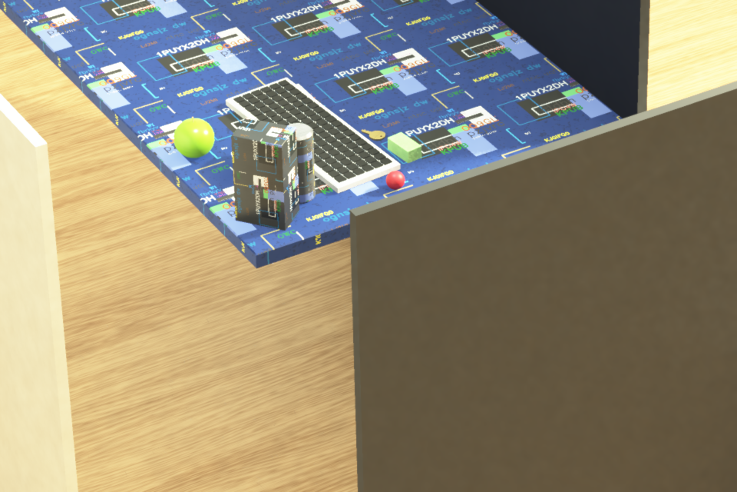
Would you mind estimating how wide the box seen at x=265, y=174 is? 0.11 metres
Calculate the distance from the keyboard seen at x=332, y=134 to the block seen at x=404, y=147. 0.14 metres
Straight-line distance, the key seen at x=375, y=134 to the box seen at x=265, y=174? 0.35 metres
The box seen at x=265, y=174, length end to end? 0.18 metres
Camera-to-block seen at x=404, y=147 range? 5.72 metres
